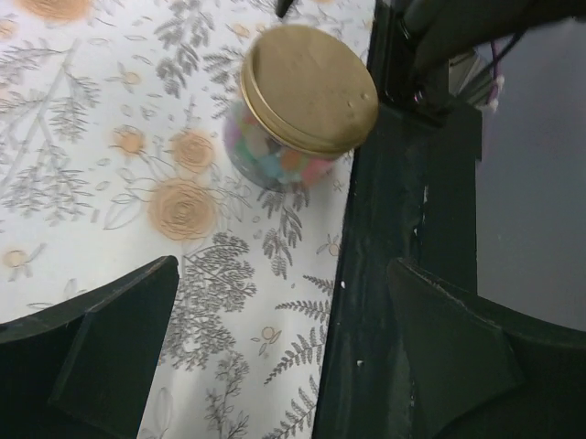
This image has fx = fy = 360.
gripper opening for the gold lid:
8cm
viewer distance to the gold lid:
20cm
